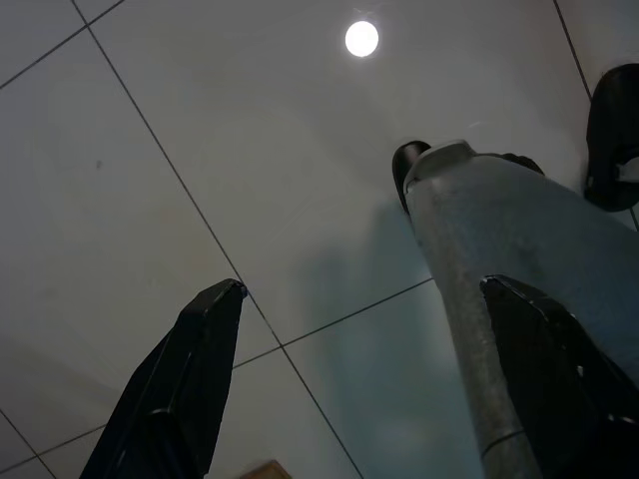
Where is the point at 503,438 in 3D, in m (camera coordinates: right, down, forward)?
(0.046, 0.053, 0.106)

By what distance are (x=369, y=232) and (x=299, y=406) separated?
340mm

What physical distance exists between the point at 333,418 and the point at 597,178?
1.838ft

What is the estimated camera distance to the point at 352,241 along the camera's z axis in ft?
2.066

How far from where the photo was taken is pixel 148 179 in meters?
0.629

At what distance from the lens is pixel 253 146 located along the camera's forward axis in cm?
60.4

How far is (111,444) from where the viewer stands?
0.063 metres

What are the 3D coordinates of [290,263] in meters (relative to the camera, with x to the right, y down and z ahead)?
(-0.057, 0.043, 0.645)

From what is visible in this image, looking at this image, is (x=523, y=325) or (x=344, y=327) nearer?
(x=523, y=325)

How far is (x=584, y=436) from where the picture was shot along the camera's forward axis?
0.069 meters

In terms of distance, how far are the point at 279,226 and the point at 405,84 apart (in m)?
0.274

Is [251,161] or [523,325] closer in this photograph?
[523,325]

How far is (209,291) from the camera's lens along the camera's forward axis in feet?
0.343

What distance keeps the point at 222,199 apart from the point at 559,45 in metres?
0.511

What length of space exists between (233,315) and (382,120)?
1.697 ft

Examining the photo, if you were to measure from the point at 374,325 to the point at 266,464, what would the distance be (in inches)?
13.35

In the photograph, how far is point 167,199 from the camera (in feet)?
2.079

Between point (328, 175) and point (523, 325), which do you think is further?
point (328, 175)

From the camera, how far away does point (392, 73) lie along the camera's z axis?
21.97 inches

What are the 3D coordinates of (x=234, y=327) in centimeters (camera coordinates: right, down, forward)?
(-2.4, 2.4, 10.5)

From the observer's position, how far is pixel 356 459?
0.743 m
